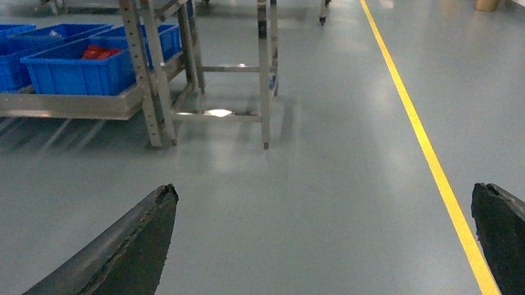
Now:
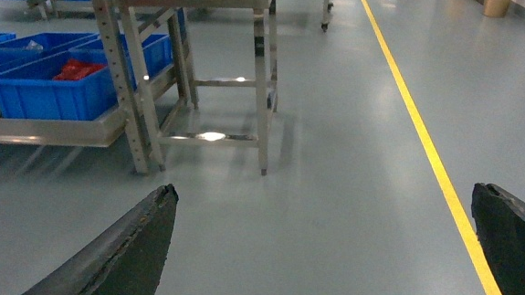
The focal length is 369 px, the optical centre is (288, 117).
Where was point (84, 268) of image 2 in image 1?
on the gripper
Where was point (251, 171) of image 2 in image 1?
[255, 145]
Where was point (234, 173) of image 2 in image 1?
[239, 147]
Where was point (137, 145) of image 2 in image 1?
[152, 121]
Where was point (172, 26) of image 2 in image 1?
[181, 16]
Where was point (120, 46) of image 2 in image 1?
[139, 29]
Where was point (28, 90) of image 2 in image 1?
[59, 69]
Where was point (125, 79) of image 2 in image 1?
[143, 59]
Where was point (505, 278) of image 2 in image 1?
on the gripper
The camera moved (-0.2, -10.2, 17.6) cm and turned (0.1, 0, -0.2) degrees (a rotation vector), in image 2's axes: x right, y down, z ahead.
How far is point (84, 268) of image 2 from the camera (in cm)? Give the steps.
Match in image 1: it moves with the camera, so can't triangulate
Estimated depth ≈ 6.9 cm
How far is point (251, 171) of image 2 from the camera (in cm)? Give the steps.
Match in image 1: (255, 145)
Lens distortion: small
Without the rotation = (255, 145) rotated by (-0.1, 0, 0.2) degrees = (255, 146)
Parallax in y = 146 − 171 = -25 px
Pixels from centre = 146 − 117 = 29 px
Depth = (focal length × move down − pixels from centre × move ahead) / parallax = (369 × (-10.2) − 29 × 17.6) / (-25) = (-3763.8 − 510.4) / (-25) = -4274.2 / (-25) = 171.0 cm
